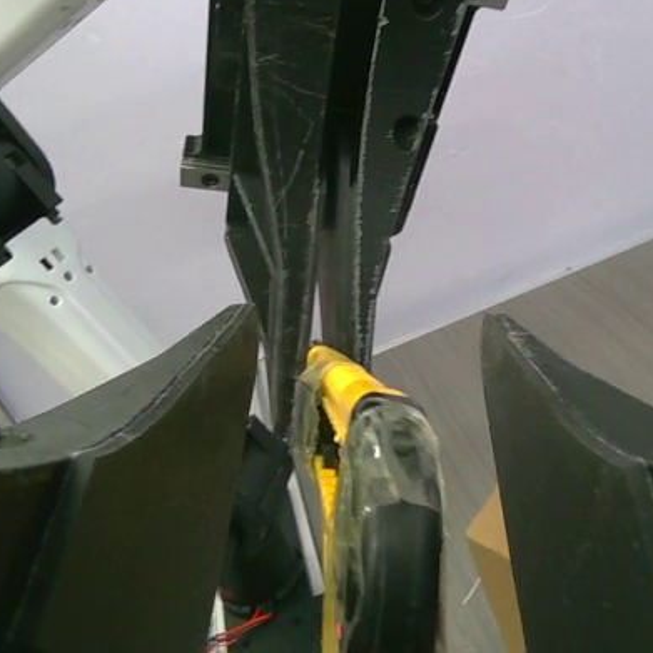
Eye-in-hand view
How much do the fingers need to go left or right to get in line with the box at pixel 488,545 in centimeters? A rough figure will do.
right by 5 centimetres
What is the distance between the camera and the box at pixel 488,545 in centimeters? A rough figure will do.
29 centimetres
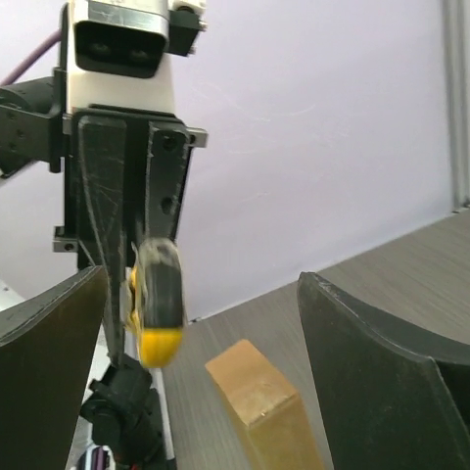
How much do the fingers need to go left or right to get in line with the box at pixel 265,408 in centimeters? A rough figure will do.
right by 5 centimetres
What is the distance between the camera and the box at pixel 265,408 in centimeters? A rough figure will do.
30 centimetres
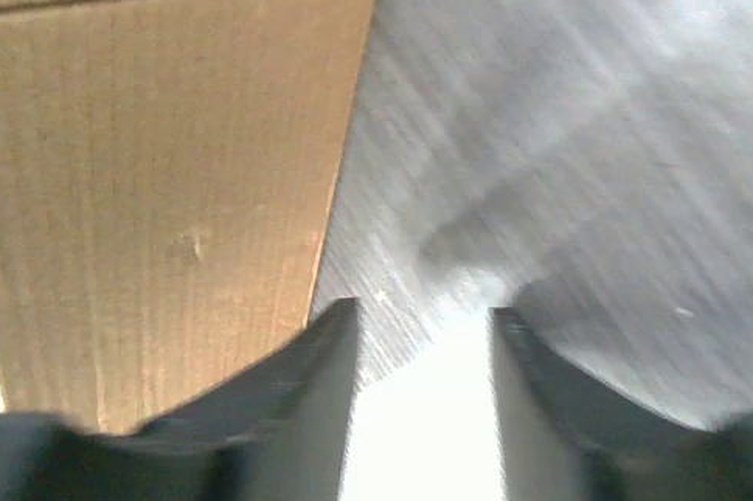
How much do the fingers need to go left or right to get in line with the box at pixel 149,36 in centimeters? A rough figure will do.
left by 4 centimetres
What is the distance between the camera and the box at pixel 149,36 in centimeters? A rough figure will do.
9 centimetres
